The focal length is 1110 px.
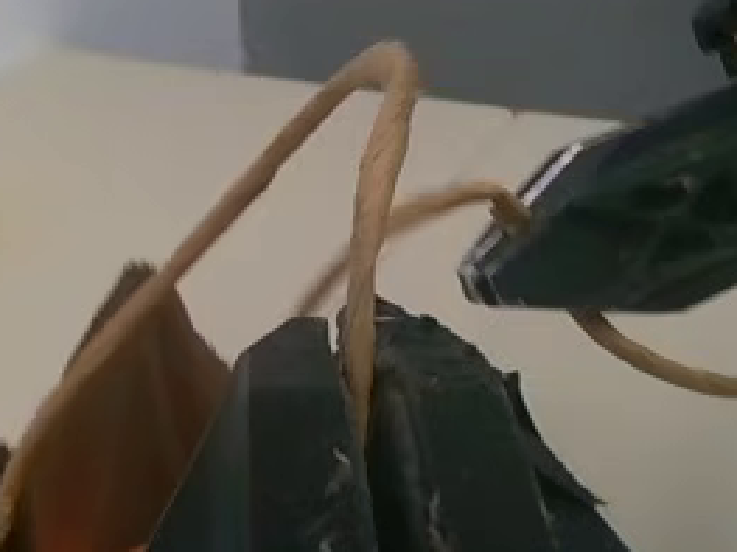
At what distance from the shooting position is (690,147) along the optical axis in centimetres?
15.4

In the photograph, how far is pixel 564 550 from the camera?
0.07 m

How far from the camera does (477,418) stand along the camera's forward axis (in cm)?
7.4

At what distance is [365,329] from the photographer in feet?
0.27

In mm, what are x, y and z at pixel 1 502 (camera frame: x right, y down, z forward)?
(-37, 23, 110)

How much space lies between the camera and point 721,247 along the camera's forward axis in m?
0.16

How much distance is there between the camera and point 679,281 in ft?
0.52

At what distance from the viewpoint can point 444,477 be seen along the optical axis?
68 mm

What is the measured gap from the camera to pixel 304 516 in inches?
2.53

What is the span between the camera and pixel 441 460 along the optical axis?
69 millimetres
